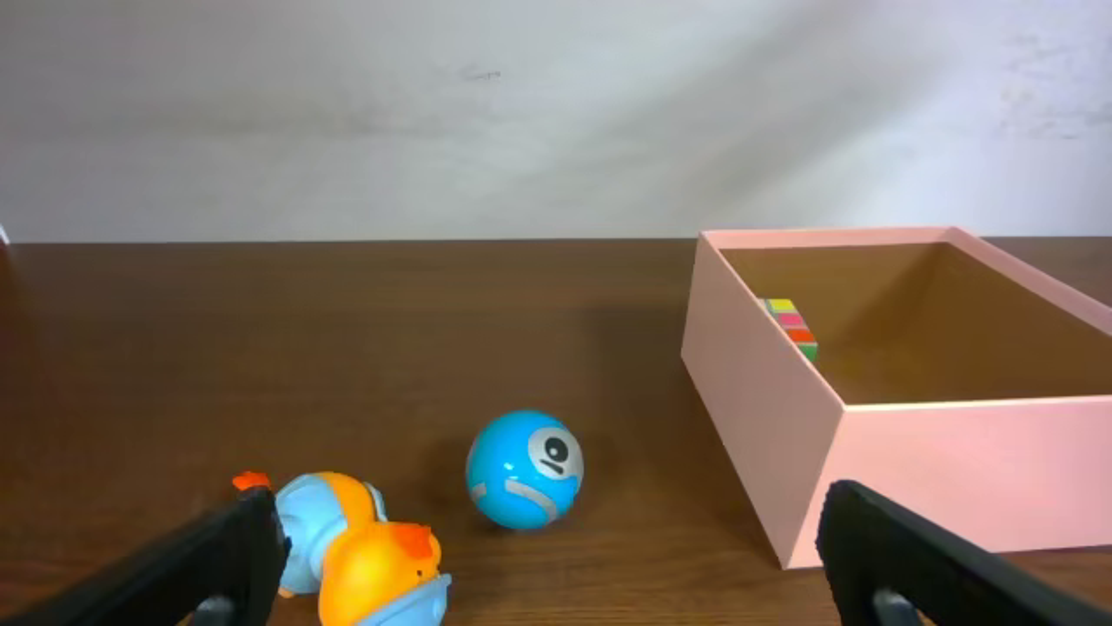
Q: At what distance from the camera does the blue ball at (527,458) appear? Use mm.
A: 261 millimeters
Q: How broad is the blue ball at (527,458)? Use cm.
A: 5.4 centimeters
